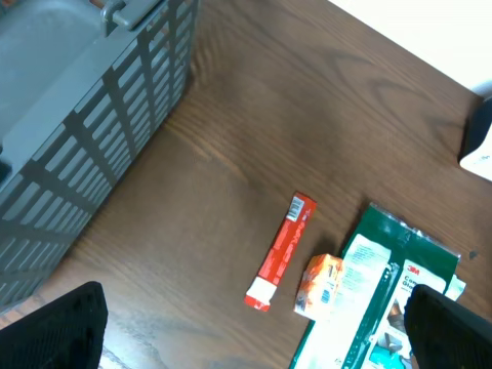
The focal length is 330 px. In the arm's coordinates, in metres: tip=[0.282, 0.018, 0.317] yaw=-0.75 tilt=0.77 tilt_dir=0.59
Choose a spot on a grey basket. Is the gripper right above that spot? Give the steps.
Grey basket: pixel (36, 173)
Going straight down, the gripper lands at: (199, 286)
Gap right in the picture ~ -0.113 m
Gap up in the picture ~ 0.068 m
Picture right, in the arm's axes = (cos(yaw), sin(yaw)) = (cos(-0.75), sin(-0.75)) = (0.732, -0.682)
Picture up, in the arm's axes = (-sin(yaw), cos(yaw)) = (0.682, 0.732)
Move = gap right * picture right + gap up * picture up = -0.113 * (0.732, -0.682) + 0.068 * (0.682, 0.732) = (-0.036, 0.127) m
Target = tip + move = (0.282, 0.018) + (-0.036, 0.127) = (0.246, 0.145) m
Distance to move = sqrt((-0.036)**2 + 0.127**2) = 0.132 m
Lined up (within 0.02 m)? 0.132 >= 0.02, so no
